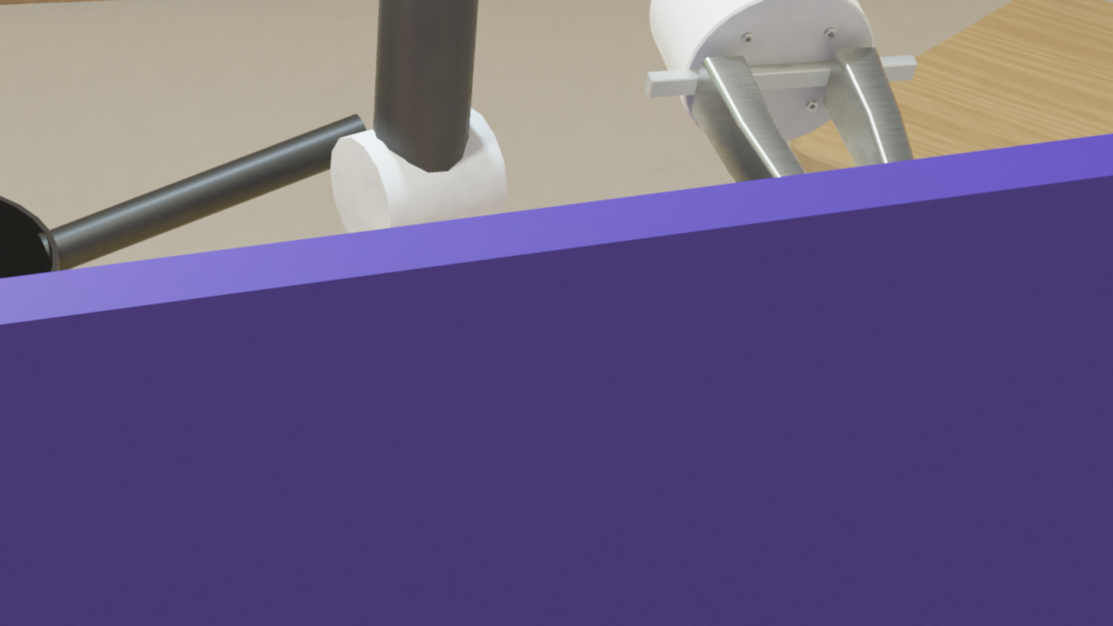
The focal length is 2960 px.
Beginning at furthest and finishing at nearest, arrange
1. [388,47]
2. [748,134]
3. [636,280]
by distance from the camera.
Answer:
[388,47], [748,134], [636,280]

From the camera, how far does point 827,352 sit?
687 millimetres

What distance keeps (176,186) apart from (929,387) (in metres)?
0.82

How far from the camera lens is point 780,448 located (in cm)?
69.7

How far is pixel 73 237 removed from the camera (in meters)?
1.45

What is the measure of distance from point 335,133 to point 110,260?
5.701 feet

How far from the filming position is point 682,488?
0.69 m

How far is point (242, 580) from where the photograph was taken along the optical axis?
673 mm

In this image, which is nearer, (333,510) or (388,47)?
(333,510)

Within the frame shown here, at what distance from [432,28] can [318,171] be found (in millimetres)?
216

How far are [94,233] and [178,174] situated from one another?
6.308ft

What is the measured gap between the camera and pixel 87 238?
145.4 centimetres

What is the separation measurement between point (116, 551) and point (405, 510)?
0.07m

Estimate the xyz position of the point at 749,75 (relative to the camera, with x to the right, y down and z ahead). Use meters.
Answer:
(0.073, -0.090, 1.124)

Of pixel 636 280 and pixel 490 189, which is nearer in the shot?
pixel 636 280

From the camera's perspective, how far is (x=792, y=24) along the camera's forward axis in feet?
3.73

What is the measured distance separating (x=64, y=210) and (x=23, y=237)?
5.998ft

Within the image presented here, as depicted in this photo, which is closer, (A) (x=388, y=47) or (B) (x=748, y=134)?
(B) (x=748, y=134)

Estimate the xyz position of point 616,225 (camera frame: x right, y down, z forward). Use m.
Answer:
(0.013, -0.020, 0.664)

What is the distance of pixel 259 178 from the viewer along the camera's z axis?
147.8 centimetres

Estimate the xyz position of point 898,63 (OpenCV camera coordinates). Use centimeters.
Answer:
(13.4, -9.8, 115.8)

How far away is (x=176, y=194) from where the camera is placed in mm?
1467

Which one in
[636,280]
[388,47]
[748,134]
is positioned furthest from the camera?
[388,47]
